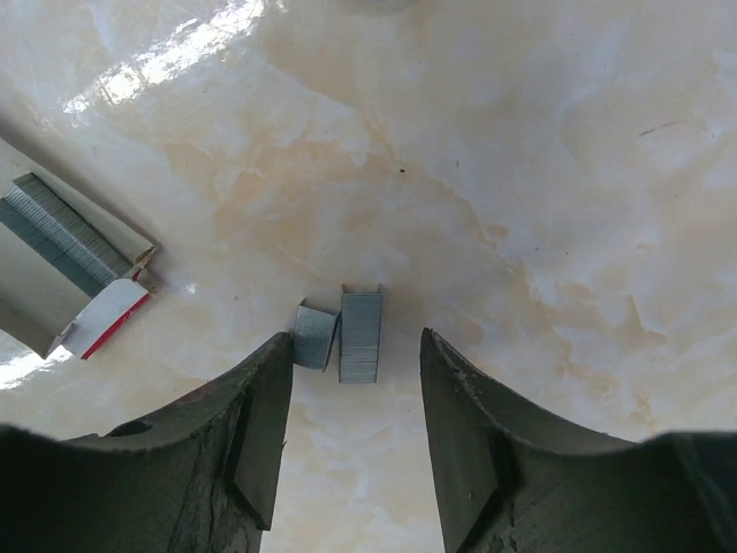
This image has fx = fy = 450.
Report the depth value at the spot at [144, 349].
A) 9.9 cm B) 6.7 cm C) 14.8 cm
C

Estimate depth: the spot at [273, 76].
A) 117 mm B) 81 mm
A

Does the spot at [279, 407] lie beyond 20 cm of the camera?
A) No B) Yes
A

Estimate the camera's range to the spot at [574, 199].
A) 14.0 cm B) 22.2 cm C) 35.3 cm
A

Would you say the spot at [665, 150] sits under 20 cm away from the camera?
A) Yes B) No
A

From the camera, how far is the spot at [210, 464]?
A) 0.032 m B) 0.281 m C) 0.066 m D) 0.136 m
C

